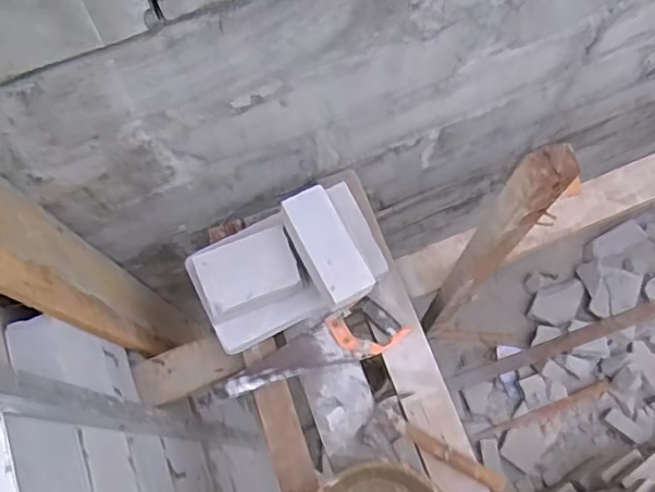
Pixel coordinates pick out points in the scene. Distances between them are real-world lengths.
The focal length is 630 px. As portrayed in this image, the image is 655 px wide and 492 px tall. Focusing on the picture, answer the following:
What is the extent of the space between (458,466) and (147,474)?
562mm

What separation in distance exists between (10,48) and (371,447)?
86.9cm

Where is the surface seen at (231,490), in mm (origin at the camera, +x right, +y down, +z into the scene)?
(-270, 684, 1753)

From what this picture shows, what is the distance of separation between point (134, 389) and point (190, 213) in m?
0.358

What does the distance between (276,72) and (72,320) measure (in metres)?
0.491

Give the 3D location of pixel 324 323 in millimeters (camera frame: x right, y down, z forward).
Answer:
(-5, 151, 1218)

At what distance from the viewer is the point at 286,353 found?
121.9 centimetres

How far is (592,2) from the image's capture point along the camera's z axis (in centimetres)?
113.5

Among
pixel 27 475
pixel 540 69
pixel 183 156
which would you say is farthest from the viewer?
pixel 540 69

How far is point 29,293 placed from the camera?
834 mm

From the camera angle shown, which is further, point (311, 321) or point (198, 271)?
point (311, 321)

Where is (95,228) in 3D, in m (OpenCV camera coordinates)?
(-0.422, -0.033, 1.136)

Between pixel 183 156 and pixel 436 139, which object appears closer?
pixel 183 156

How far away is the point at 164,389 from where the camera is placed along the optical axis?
123.7cm

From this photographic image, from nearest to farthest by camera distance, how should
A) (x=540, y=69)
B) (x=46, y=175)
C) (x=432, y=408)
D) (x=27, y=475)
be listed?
(x=27, y=475) → (x=46, y=175) → (x=432, y=408) → (x=540, y=69)

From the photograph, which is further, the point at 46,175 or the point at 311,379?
the point at 311,379

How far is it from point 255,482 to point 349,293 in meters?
1.218

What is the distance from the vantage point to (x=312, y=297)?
115.0 centimetres

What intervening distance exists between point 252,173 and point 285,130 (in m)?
0.150

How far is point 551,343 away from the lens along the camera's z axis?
2627 millimetres

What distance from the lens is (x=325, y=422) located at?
117.0 cm

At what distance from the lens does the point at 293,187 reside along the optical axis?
134.1cm

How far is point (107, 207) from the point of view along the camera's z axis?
1.093 metres
